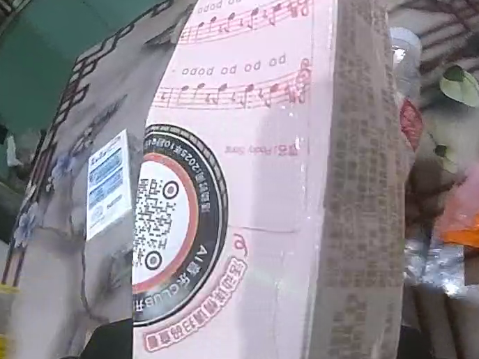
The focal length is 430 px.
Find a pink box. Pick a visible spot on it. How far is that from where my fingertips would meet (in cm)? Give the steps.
Where the fingertips would meet: pixel (258, 303), depth ≈ 12.9 cm
Pink box: pixel (276, 203), depth ≈ 7.6 cm
Forward = object depth - fingertip depth = 7.6 - 12.9 = -5.3 cm
Right of the fingertips ≈ 0.3 cm
Down from the fingertips ≈ -3.3 cm
Distance = √(forward² + right² + down²) = √((-5.3)² + 0.3² + (-3.3)²) = 6.3 cm
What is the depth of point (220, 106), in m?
0.09
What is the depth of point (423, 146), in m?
0.26
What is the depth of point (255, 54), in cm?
8.8
